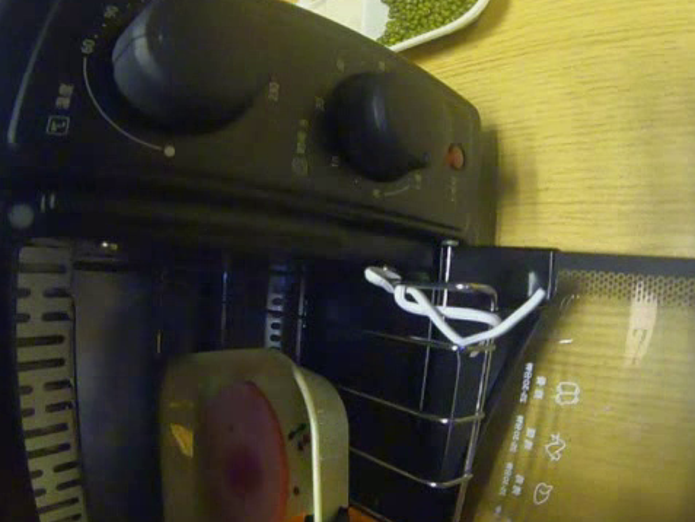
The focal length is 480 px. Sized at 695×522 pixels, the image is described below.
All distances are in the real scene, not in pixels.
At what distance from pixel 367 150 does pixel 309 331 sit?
11.7cm

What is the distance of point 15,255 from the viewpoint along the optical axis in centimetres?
7.8

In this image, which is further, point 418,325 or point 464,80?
point 464,80

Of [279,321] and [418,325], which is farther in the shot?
[279,321]

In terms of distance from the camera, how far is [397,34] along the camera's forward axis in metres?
0.23

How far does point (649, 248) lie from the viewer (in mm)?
147

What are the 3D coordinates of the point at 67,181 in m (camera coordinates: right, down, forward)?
(-0.055, -0.020, 0.080)

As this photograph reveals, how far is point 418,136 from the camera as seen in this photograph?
13.3 cm

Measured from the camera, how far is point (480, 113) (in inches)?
8.04

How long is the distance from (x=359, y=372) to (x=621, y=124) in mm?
159

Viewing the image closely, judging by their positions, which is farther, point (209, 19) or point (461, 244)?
point (461, 244)

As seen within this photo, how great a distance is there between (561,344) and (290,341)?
0.13 meters

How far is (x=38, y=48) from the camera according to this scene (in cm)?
6.8

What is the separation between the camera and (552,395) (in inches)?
6.65

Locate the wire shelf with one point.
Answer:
(424, 433)

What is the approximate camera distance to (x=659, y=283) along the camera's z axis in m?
0.14

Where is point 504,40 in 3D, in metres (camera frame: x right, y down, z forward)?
(0.076, -0.123, 0.193)

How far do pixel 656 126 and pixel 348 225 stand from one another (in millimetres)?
129
